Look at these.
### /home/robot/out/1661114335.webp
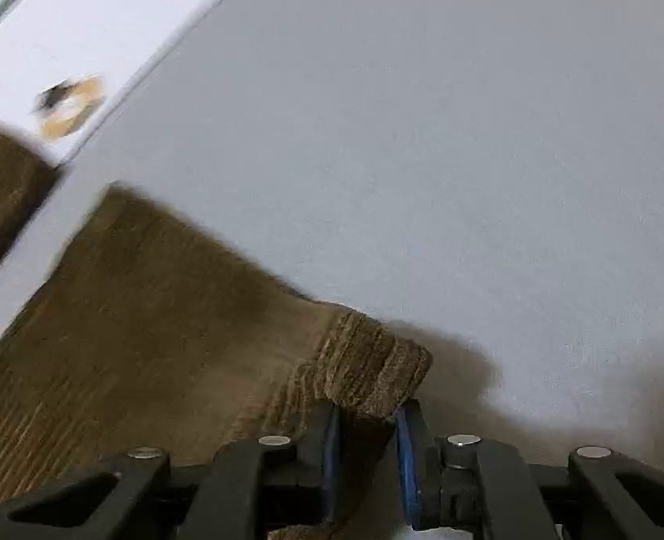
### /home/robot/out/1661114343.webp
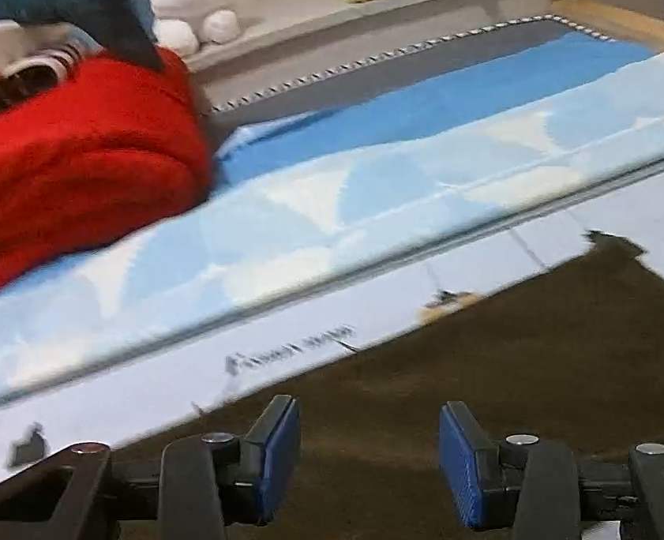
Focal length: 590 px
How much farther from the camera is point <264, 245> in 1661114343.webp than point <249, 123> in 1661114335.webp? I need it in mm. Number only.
414
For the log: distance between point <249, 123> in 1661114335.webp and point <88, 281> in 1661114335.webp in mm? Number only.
118
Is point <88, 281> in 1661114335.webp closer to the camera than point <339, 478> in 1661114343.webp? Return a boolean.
true
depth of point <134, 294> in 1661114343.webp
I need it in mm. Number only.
726
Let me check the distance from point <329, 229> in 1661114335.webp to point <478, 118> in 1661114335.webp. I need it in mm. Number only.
85
